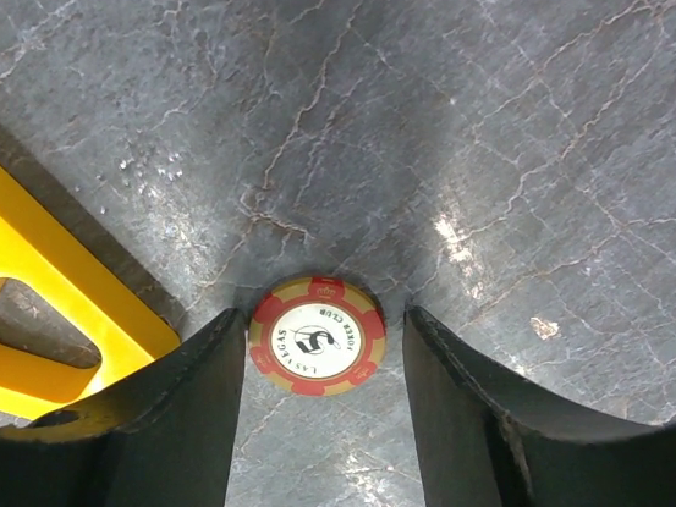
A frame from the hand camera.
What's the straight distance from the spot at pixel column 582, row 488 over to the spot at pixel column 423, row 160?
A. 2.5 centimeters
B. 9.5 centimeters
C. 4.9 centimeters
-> B
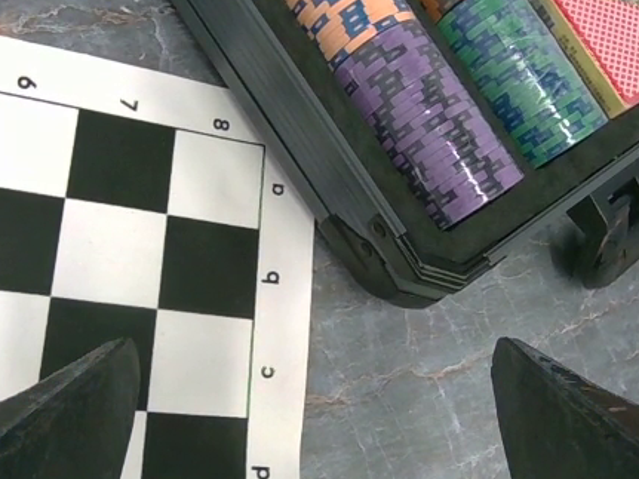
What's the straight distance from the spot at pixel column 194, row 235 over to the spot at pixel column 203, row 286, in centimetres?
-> 2.1 centimeters
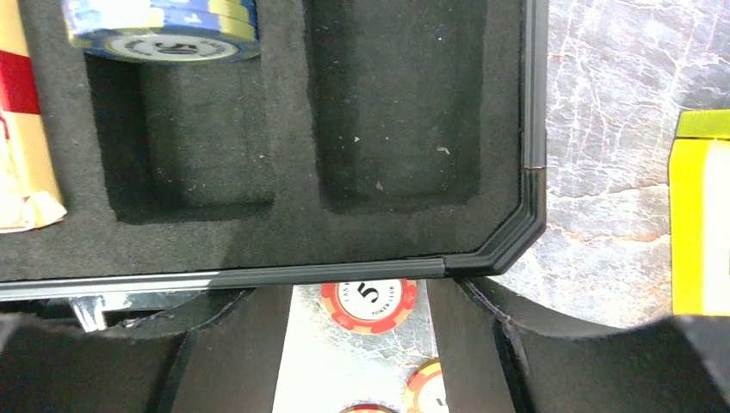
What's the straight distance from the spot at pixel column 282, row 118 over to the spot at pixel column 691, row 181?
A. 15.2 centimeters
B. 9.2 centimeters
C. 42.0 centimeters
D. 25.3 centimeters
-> A
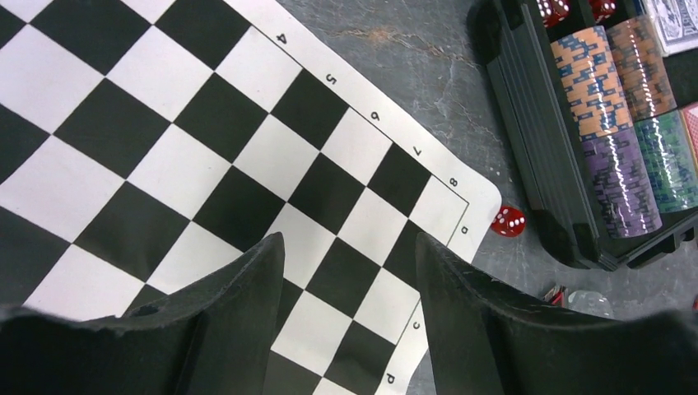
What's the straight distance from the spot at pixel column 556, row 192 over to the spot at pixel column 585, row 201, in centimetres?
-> 1.9 centimeters
